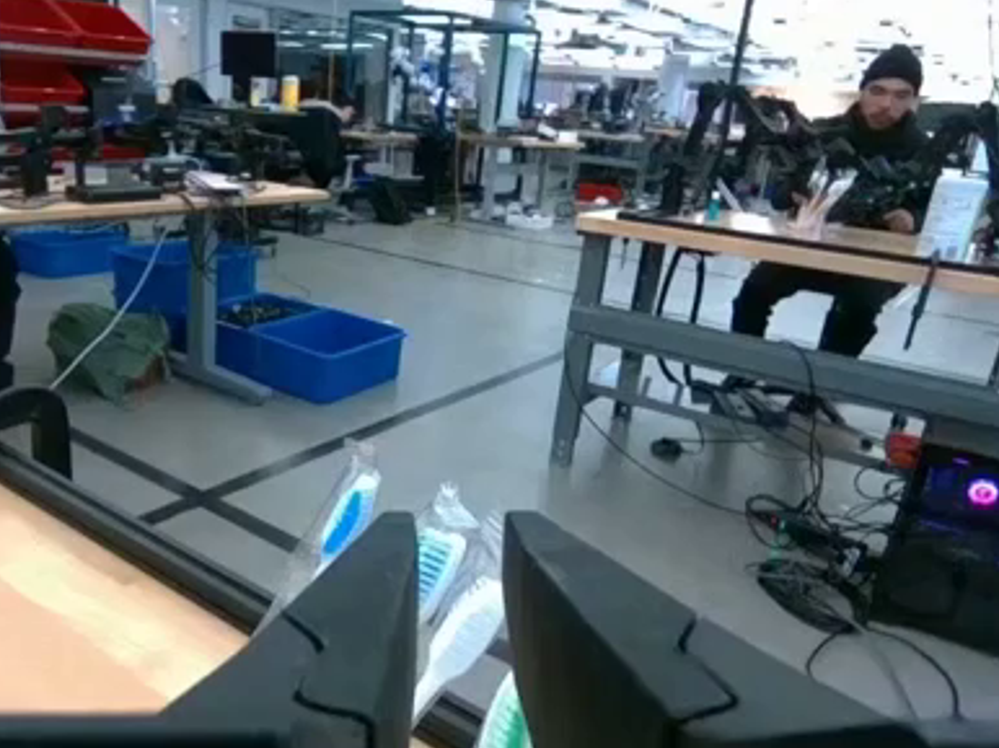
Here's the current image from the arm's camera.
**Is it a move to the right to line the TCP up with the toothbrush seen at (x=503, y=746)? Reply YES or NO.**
YES

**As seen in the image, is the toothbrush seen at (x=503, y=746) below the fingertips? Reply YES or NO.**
YES.

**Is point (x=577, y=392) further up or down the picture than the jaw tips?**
Point (x=577, y=392) is further up in the picture.

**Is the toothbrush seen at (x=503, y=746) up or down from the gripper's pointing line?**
It's down.

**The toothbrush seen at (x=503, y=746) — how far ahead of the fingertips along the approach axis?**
6.6 cm in the pointing direction.

